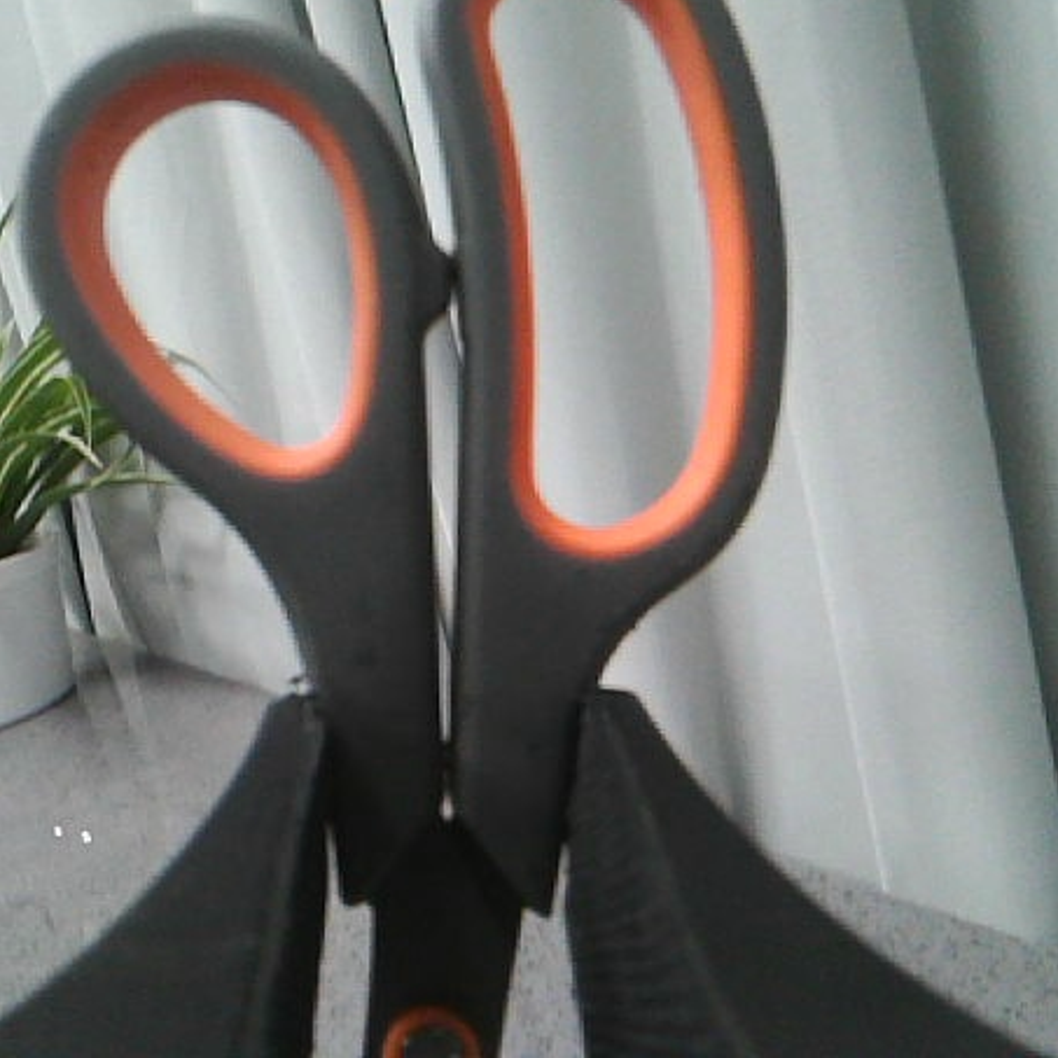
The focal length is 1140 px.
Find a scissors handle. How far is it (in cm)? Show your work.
Location: (552, 589)
Opposite edges: (463, 424), (776, 412)
Apparent size = sqrt((776 - 463)^2 + (424 - 412)^2) = 313 px
Real size: about 3.3 cm
Distance = focal length * real size / apparent size = 1140 * 3.3 / 313 = 12.0 cm
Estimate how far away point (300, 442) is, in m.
0.75
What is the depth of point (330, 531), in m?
0.11
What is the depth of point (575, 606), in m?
0.11
